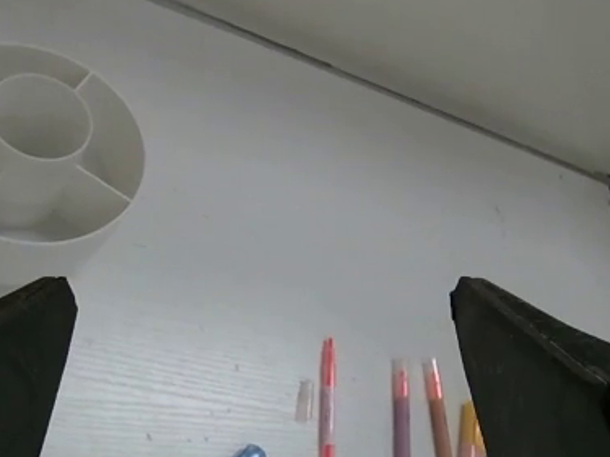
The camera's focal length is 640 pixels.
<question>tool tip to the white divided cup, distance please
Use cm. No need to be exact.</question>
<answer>~33 centimetres</answer>
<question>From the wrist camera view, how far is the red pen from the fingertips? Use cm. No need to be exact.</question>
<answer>~42 centimetres</answer>
